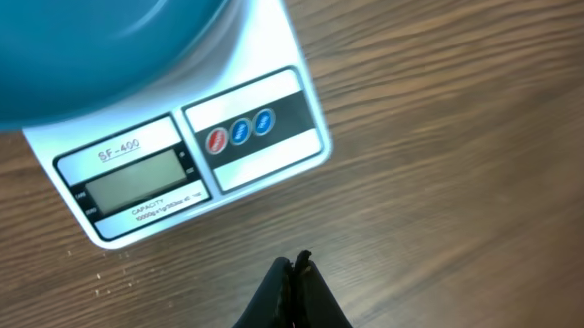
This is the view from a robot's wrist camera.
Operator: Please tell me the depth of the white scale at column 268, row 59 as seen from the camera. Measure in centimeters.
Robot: Looks like 17.8 cm.
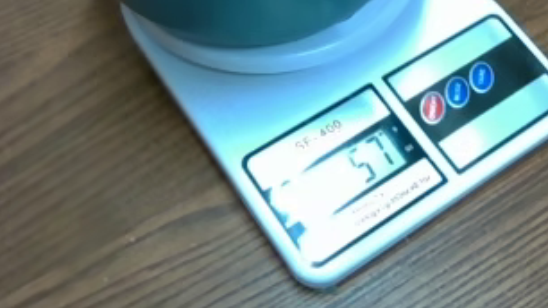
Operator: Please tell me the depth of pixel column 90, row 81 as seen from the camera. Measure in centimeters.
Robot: Looks like 30.0 cm.
